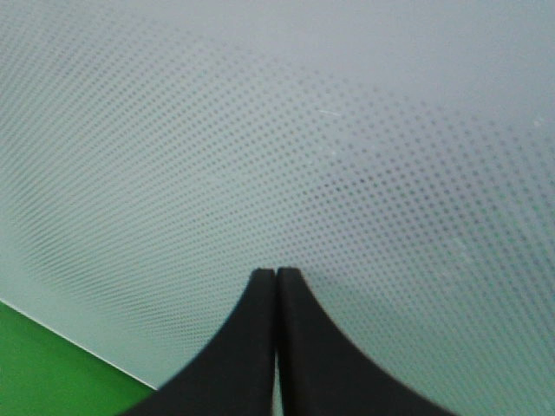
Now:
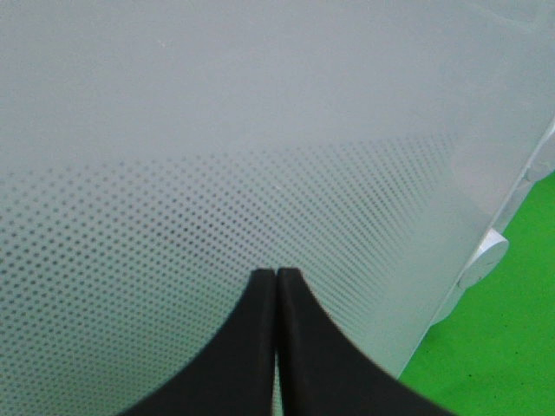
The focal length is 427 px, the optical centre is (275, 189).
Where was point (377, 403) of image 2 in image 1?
on the gripper
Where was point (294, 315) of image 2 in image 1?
on the gripper
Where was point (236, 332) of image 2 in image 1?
on the gripper
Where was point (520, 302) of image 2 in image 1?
out of view
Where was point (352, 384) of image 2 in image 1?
on the gripper
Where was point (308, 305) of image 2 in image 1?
on the gripper
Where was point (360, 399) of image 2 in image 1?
on the gripper
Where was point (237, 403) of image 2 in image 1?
on the gripper
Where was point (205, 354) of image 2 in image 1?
on the gripper
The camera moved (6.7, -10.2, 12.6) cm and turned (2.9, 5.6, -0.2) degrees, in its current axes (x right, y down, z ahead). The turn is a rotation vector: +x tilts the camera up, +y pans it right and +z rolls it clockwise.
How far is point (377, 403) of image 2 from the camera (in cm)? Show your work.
In image 1: it moves with the camera, so can't triangulate
Depth ≈ 6.0 cm
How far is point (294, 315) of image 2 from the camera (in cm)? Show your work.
In image 1: it moves with the camera, so can't triangulate
Depth ≈ 9.1 cm
